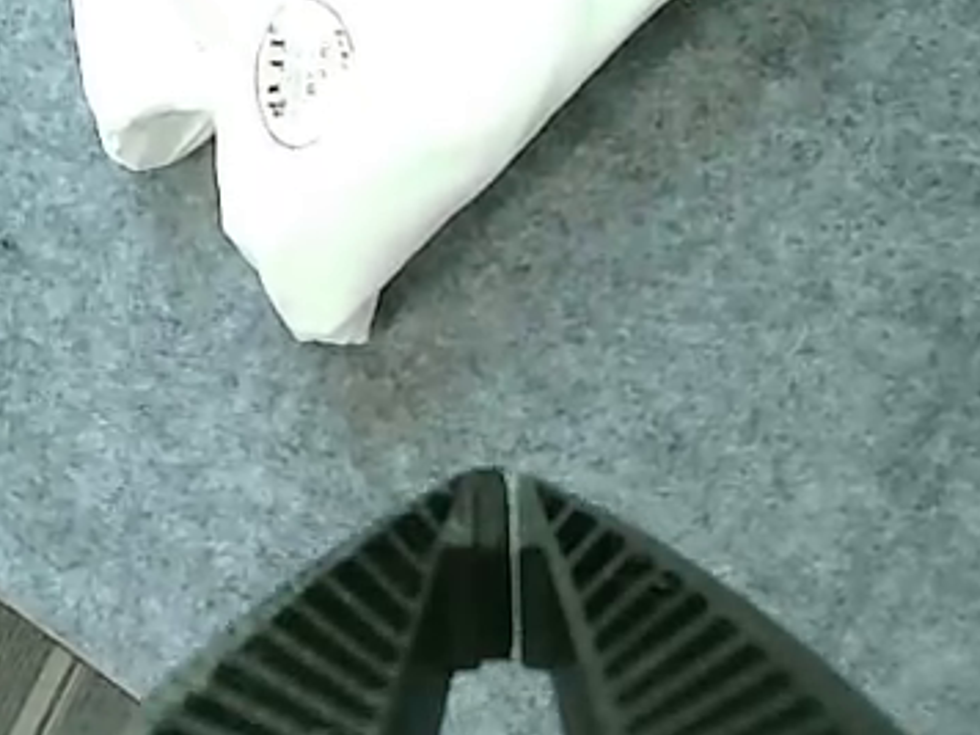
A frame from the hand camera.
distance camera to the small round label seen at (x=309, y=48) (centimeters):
21
